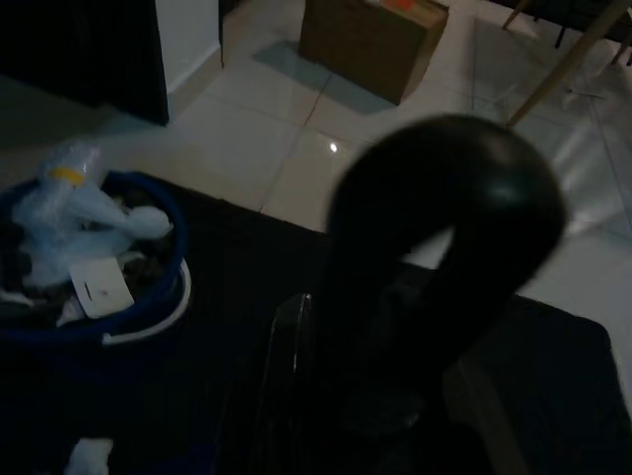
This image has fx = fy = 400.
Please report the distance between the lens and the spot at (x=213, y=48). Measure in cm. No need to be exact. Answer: 119 centimetres
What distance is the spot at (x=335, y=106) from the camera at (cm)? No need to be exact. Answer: 128 centimetres
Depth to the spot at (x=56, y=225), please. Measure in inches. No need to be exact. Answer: 20 inches
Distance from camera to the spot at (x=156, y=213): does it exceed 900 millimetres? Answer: No
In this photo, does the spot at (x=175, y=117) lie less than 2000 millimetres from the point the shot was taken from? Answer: Yes
